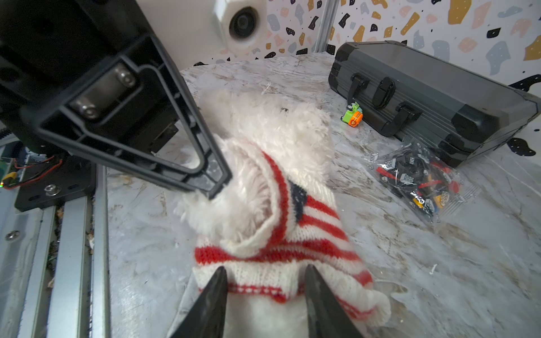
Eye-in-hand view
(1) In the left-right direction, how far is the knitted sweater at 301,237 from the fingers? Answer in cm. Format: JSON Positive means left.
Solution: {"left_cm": -1.8}
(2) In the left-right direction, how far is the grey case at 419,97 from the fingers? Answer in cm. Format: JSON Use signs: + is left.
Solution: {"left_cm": -26.8}
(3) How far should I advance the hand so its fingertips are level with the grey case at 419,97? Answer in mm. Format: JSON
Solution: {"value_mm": 277}
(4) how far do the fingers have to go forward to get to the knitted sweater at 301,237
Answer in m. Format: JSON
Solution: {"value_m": 0.005}
